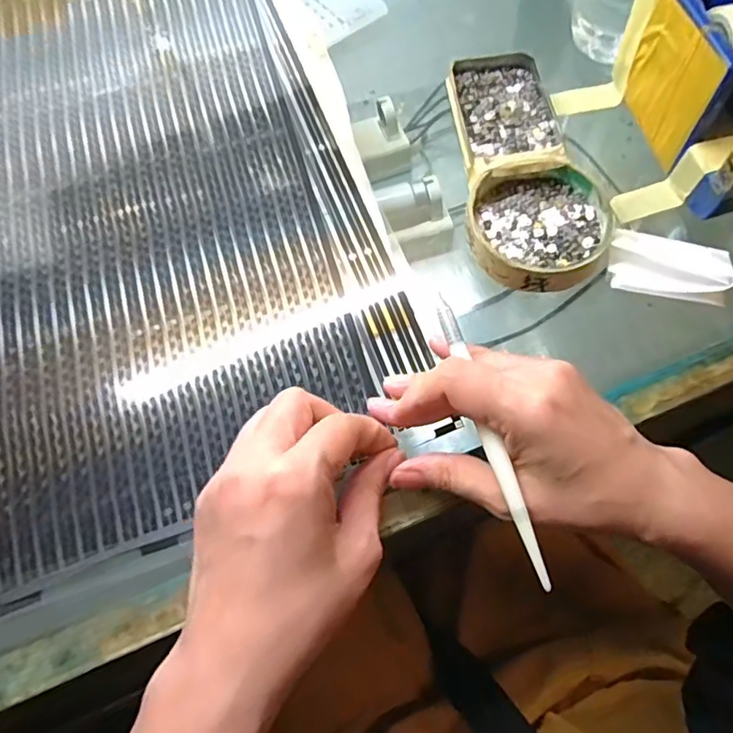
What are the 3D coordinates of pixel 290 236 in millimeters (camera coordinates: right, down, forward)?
(-43, -77, 342)

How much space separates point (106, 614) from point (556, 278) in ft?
0.924

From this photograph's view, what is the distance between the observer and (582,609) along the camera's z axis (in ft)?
1.484

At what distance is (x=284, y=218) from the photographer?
0.347 meters

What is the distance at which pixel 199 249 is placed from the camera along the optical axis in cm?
34.5

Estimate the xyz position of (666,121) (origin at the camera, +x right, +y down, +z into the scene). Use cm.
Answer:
(18.4, -14.9, 32.4)

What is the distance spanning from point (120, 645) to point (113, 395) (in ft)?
0.397

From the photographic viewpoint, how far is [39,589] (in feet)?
0.947

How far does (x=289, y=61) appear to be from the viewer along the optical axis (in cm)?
39.6

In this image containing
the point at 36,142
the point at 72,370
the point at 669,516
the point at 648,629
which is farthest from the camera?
the point at 648,629

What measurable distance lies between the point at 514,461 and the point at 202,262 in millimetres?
211

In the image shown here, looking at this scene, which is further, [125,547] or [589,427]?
[125,547]

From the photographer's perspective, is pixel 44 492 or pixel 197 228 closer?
pixel 44 492

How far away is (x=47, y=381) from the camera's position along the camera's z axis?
32.2 centimetres

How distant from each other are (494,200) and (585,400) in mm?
153

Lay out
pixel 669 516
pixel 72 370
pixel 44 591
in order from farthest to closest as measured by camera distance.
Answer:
pixel 72 370 > pixel 44 591 > pixel 669 516

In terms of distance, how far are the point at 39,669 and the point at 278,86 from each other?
355 mm

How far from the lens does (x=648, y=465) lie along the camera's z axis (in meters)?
0.243

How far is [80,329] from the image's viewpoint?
0.333 m

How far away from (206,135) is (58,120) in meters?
0.100

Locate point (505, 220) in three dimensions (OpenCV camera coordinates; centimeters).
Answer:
(8.5, -8.8, 33.3)

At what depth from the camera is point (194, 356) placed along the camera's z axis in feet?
1.044
